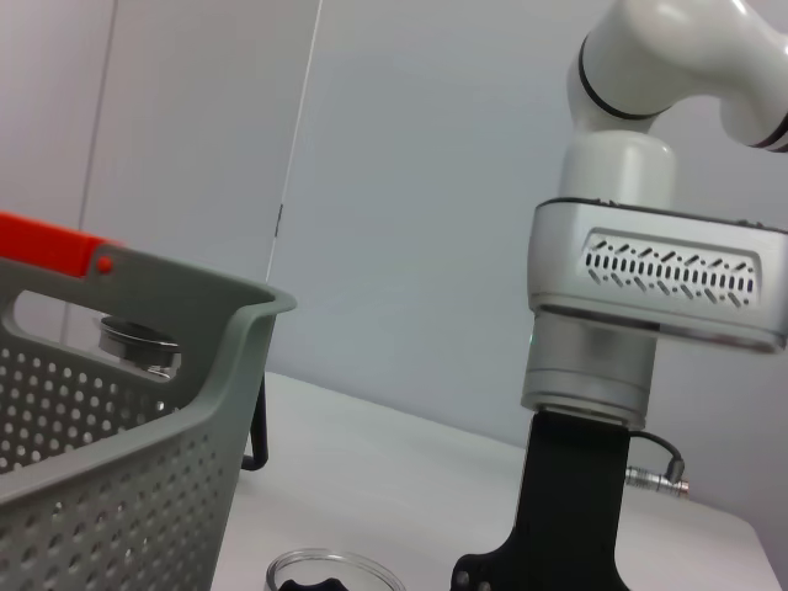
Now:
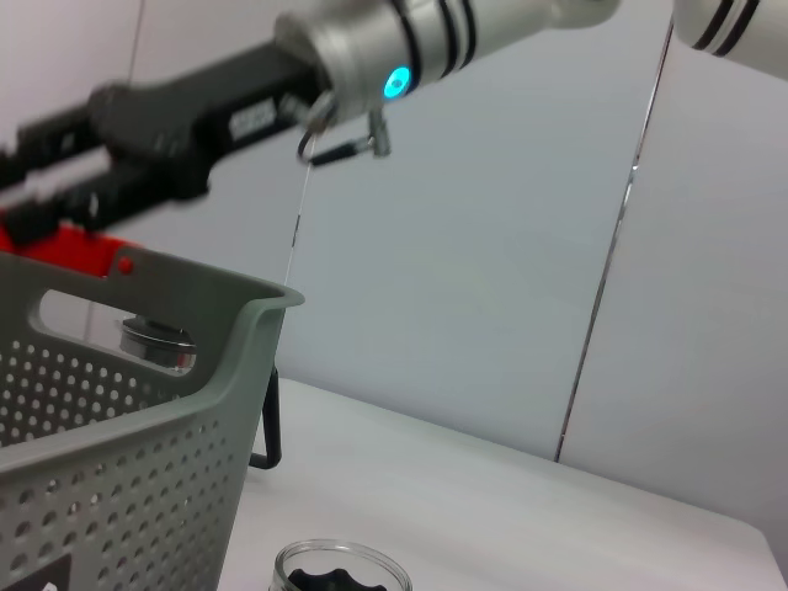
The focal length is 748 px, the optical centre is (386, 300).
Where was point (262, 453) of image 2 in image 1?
[249, 454]
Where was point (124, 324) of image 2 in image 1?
[104, 322]
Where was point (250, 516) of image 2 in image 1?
[237, 520]
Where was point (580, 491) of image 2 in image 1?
hidden
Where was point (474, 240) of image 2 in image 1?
[461, 231]
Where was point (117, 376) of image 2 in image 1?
[97, 381]
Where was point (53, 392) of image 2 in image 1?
[30, 398]
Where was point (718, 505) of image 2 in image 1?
[706, 497]
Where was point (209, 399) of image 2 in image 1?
[199, 415]
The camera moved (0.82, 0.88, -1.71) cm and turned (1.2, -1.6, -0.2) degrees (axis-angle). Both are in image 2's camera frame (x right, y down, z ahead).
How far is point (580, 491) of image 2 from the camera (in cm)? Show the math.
Same point in image 1: hidden, so can't triangulate
Estimated depth ≈ 74.9 cm
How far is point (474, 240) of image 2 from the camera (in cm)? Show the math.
Same point in image 1: (461, 231)
Lens distortion: small
Without the rotation = (461, 231) rotated by (-1.2, 1.6, 0.2) degrees = (482, 247)
Disparity in x = 482 − 474 = 8 px, too small to triangulate
Estimated depth ≈ 85.5 cm
